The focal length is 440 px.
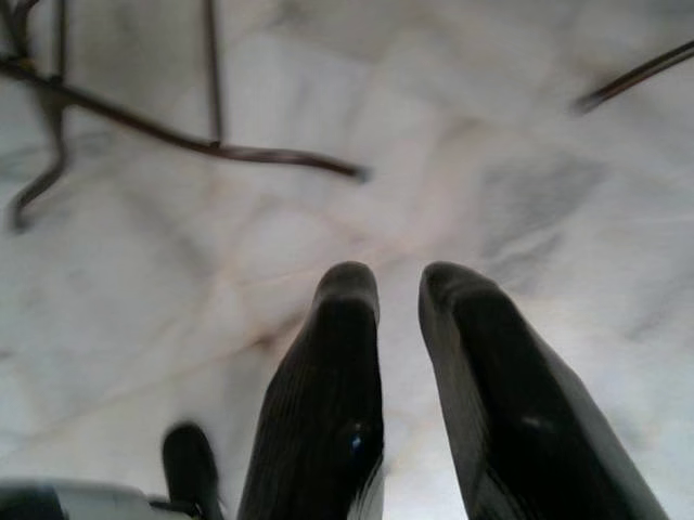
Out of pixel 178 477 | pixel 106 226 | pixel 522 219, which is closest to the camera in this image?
pixel 178 477

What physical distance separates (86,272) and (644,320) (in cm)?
91.2

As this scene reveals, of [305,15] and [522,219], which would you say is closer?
[522,219]

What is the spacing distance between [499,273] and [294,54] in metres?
0.542

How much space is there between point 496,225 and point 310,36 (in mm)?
492

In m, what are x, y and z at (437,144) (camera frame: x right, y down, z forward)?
(0.154, -0.195, 0.757)

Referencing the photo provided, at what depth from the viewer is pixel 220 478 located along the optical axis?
64.3 cm

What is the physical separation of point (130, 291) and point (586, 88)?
2.848 ft

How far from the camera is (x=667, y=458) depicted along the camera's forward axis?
575 mm

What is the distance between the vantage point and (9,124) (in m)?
0.867

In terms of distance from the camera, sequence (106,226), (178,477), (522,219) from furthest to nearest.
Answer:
(106,226)
(522,219)
(178,477)

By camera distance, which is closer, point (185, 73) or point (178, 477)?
point (178, 477)

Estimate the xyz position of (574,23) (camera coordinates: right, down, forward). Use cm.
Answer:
(40.4, -41.9, 78.0)

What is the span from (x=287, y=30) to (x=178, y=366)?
0.637 meters

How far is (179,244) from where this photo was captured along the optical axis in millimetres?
766

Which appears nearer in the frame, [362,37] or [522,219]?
[522,219]

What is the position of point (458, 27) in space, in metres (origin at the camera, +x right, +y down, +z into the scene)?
(0.200, -0.419, 0.794)

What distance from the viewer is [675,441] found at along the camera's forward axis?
0.578 metres

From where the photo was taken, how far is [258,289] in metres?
0.709

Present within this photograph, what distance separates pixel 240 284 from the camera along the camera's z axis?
72.1cm

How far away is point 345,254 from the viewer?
70.5cm

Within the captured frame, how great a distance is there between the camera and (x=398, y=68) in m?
0.788

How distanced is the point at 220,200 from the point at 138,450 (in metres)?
0.420
